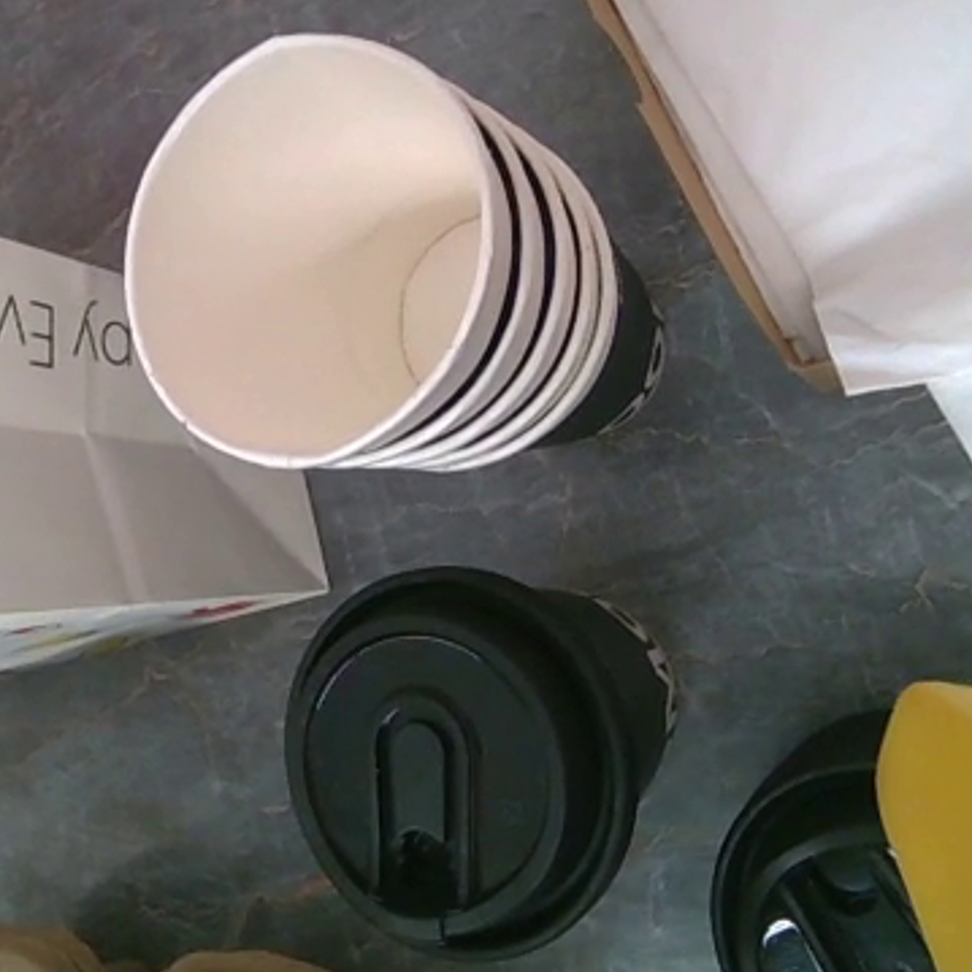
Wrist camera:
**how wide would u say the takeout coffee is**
8.4 cm

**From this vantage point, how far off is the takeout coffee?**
23.5 cm

